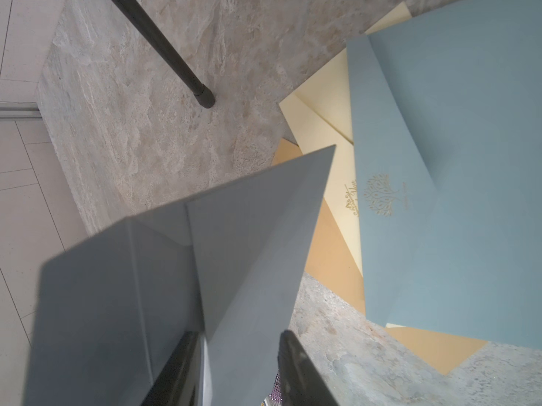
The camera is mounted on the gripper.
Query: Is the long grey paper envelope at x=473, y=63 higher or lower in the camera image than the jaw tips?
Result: Higher.
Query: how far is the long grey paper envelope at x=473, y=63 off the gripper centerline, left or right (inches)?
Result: Right 6.0 inches.
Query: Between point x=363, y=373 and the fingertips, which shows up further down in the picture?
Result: Point x=363, y=373.
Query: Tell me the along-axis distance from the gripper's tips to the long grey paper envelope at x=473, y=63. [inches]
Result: Approximately 4.7 inches.
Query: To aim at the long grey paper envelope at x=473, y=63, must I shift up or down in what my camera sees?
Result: Up.
